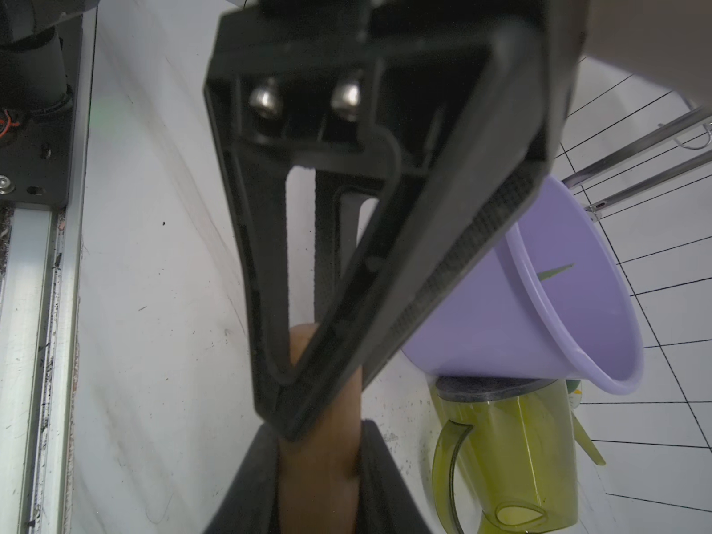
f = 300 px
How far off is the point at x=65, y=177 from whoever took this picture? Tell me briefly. Approximately 210 millimeters.
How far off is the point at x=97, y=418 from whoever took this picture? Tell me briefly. Approximately 184 millimeters.
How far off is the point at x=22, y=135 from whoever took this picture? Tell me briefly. Approximately 200 millimeters.
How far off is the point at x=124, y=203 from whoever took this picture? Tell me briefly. Approximately 238 millimeters.
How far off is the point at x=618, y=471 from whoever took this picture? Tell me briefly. Approximately 570 millimeters.
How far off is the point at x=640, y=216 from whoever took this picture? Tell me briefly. Approximately 567 millimeters.
